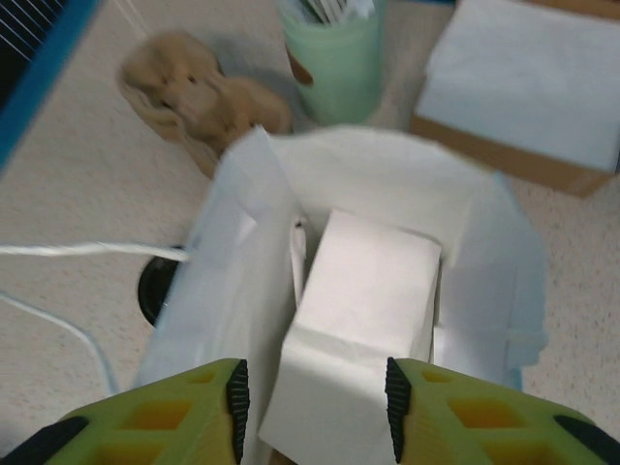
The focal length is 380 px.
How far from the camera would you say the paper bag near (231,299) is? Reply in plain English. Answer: Approximately 220 millimetres.
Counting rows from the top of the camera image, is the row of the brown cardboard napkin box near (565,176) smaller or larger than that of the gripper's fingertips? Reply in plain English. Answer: The row number is smaller for the brown cardboard napkin box near (565,176).
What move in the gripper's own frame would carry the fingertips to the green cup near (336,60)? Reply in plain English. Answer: Estimate: 22 millimetres to the right, 63 millimetres up and 342 millimetres forward.
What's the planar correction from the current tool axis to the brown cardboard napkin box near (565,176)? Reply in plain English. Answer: The in-plane displacement from the gripper axis to the brown cardboard napkin box near (565,176) amounts to 259 millimetres to the right and 44 millimetres down.
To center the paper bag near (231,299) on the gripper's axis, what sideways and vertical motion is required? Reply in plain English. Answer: Aligning the claw with the paper bag near (231,299) in the gripper's own frame takes 48 millimetres to the left and 58 millimetres down.
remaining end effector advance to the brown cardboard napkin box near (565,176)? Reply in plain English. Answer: About 308 millimetres.
